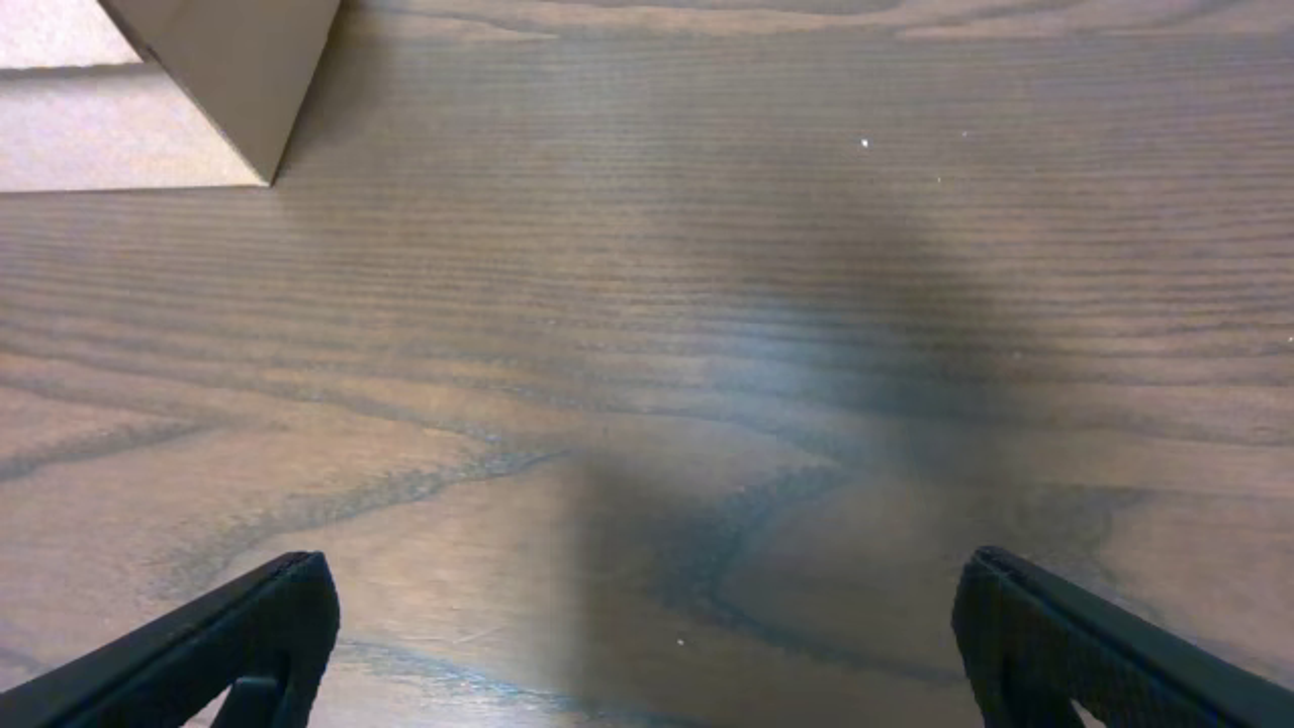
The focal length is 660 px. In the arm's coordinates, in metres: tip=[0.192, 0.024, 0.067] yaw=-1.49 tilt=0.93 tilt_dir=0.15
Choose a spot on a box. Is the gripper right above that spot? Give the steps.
Box: pixel (150, 83)
Going straight down, the gripper lands at: (669, 649)
Offset right in the image ≈ -0.158 m
Offset up in the image ≈ 0.157 m
Image right, in the arm's axes = (cos(yaw), sin(yaw)) = (cos(-1.49), sin(-1.49)) = (0.081, -0.997)
Image up, in the arm's axes = (-sin(yaw), cos(yaw)) = (0.997, 0.081)
Move = offset right · image right + offset up · image up = -0.158 · (0.081, -0.997) + 0.157 · (0.997, 0.081) = (0.144, 0.170) m
Target = tip + move = (0.192, 0.024) + (0.144, 0.170) = (0.336, 0.194) m
Distance to move = √(0.144² + 0.170²) = 0.223 m
Lined up (within 0.02 m)? 0.223 ≥ 0.02, so no
